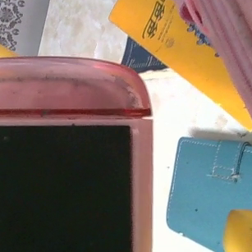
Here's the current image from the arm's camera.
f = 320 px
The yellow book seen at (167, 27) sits 0.278 m from the camera.
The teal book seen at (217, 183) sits 0.240 m from the camera.
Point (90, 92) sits 0.071 m from the camera.
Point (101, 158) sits 0.071 m from the camera.
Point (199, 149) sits 0.257 m from the camera.
